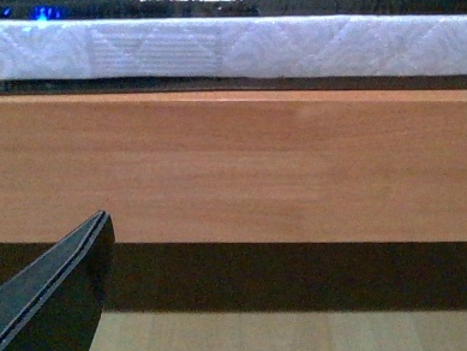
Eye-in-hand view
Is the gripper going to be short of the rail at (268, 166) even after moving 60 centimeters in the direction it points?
No.
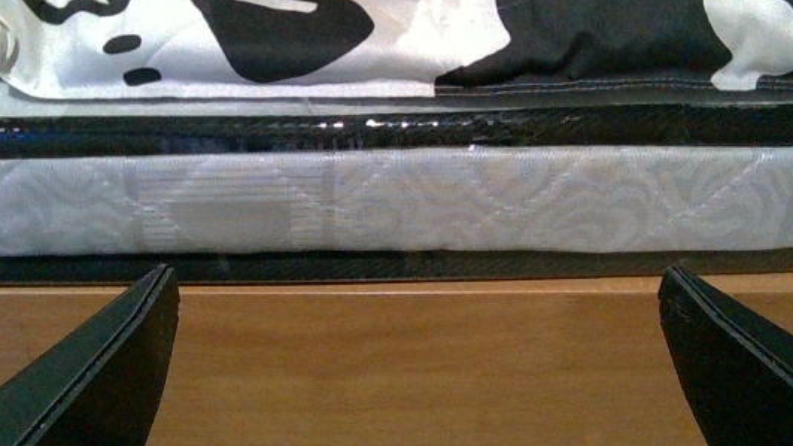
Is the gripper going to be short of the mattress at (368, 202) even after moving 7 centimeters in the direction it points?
Yes.
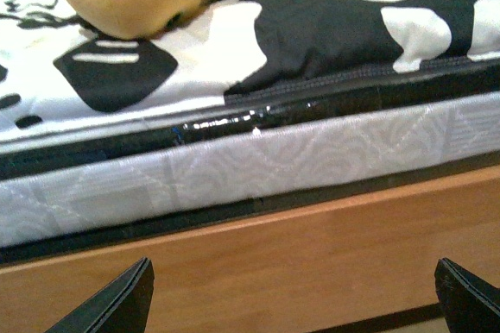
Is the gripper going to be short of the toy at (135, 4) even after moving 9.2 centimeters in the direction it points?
Yes.
